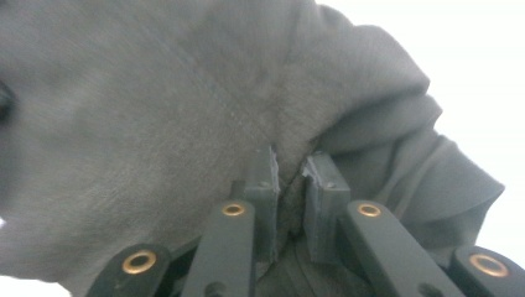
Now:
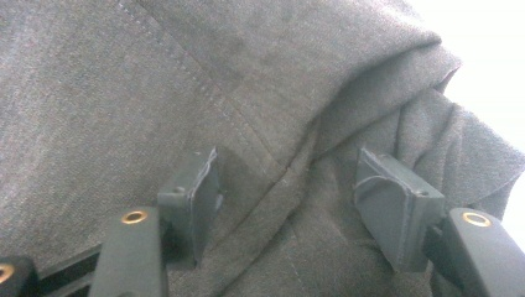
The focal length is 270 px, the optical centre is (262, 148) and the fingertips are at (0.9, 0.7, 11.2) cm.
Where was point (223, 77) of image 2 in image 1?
[250, 103]
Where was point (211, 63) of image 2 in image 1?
[239, 92]
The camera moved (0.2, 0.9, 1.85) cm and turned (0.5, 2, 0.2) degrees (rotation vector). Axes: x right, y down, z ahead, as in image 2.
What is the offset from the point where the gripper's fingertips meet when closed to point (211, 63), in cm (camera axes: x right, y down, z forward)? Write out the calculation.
In image 1: (239, 92)
Lens distortion: small
Corrected for the turn = (239, 92) rotated by (-0.5, -2, -0.2) degrees = (229, 94)
Disparity in y = 94 - 63 = 31 px
Pixels from centre = 94 - 148 = -54 px
Depth = (focal length * move down - pixels from centre * move ahead) / disparity = (270 * 0.9 - (-54) * 1.85) / 31 = (243 - (-99.9)) / 31 = 342.9 / 31 = 11.1 cm
Right of the camera = (x - centre x) * depth / focal length = (211 - 262) * 11.1 / 270 = -2.1 cm
Down from the camera = (y - centre y) * depth / focal length = (63 - 148) * 11.1 / 270 = -3.5 cm
Offset = (right, down, depth) - fingertips = (-2.1, -3.5, 11.1) - (0.9, 0.7, 11.2) = (-3.0, -4.2, -0.1) cm
If I closed now, would that point be between the fingertips? no
